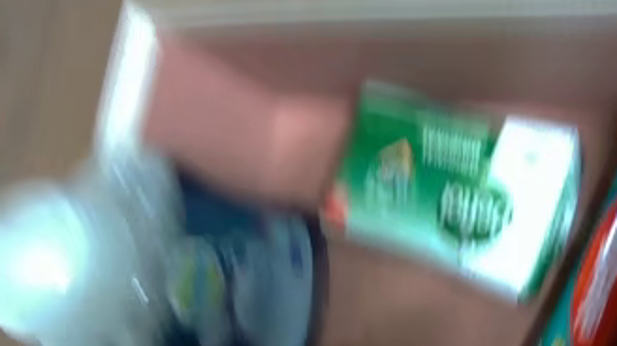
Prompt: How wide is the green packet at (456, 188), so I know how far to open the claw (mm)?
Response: Around 56 mm across.

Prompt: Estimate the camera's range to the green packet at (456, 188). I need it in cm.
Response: Its depth is about 22 cm.

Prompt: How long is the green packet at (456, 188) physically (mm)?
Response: Estimated 88 mm.

